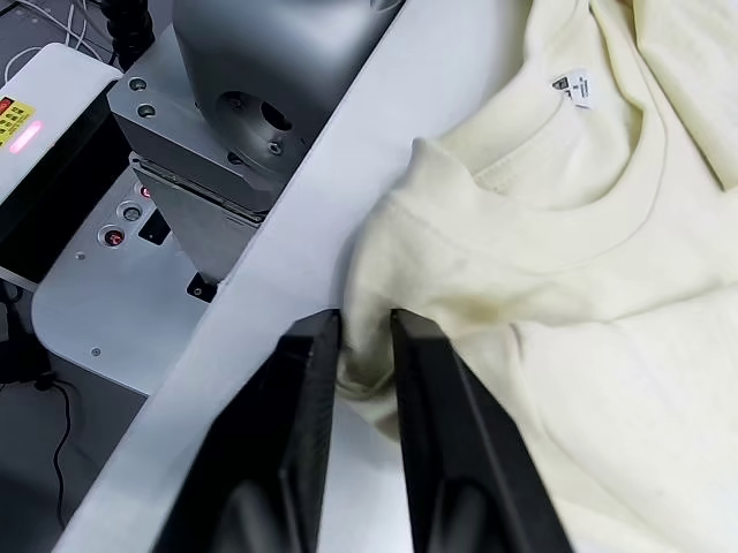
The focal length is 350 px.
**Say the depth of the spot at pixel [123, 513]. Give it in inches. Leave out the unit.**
3.0

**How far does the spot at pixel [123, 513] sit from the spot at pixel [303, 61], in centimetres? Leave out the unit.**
16.0

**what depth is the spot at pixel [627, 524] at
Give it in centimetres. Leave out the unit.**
9.1

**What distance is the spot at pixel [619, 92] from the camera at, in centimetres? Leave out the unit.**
13.7

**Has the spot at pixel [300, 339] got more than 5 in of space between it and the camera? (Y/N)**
N

